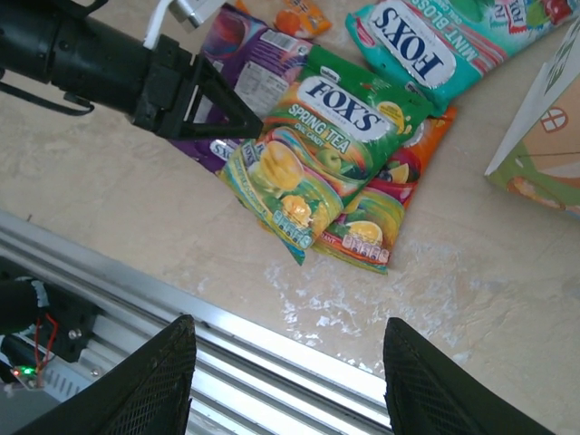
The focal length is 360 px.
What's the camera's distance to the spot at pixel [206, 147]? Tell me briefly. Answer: Roughly 0.382 meters.
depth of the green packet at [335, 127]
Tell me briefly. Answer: That's 0.299 meters.
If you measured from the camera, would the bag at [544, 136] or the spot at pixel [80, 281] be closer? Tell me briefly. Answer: The bag at [544, 136] is closer to the camera.
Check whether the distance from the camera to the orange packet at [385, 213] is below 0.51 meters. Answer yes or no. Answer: yes
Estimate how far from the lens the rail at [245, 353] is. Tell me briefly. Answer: Roughly 0.354 meters from the viewpoint.
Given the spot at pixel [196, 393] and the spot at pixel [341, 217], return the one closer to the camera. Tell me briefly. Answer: The spot at pixel [341, 217] is nearer the lens.
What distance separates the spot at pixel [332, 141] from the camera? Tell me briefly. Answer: Depth: 0.296 meters.
